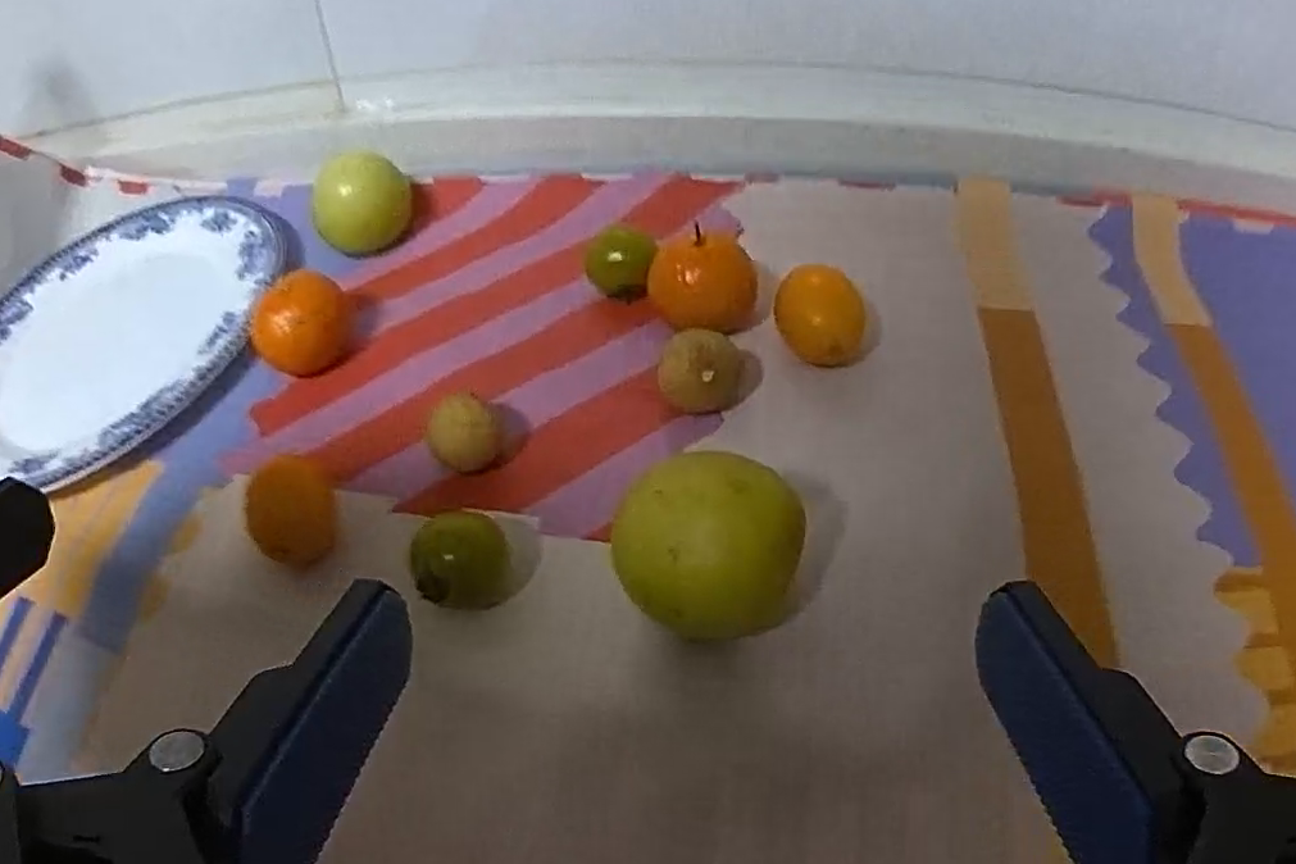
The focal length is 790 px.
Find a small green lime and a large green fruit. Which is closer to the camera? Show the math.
Small green lime: at (458, 548), depth ≈ 20.3 cm
Large green fruit: at (706, 536), depth ≈ 18.1 cm
Compare the depths: 18.1 < 20.3
Closer: large green fruit
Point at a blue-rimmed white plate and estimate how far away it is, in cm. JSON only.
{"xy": [122, 328], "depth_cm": 31.4}
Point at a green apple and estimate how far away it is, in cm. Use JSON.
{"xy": [358, 195], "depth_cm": 32.5}
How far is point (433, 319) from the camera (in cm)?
30.8
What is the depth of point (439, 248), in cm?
34.6
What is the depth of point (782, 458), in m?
0.250
